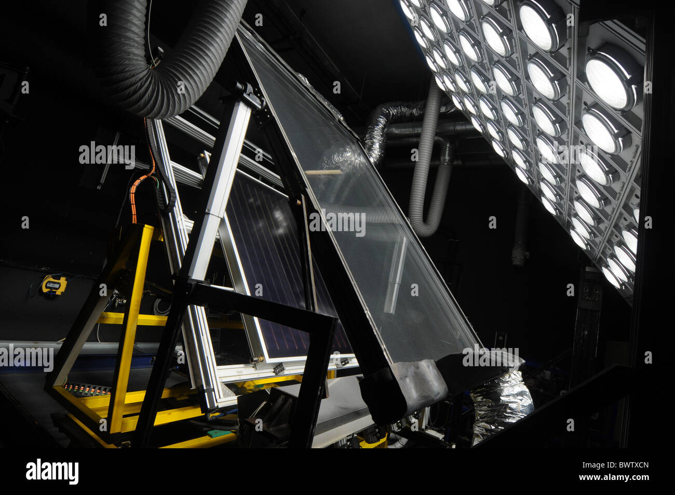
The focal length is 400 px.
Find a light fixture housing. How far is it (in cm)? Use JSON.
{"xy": [614, 76], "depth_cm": 149.2}
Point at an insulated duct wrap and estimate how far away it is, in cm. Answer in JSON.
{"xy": [499, 404], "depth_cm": 167.3}
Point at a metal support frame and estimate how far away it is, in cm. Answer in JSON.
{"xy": [229, 298], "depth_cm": 147.0}
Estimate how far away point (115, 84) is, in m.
1.728
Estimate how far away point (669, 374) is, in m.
0.969
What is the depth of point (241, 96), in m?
1.758
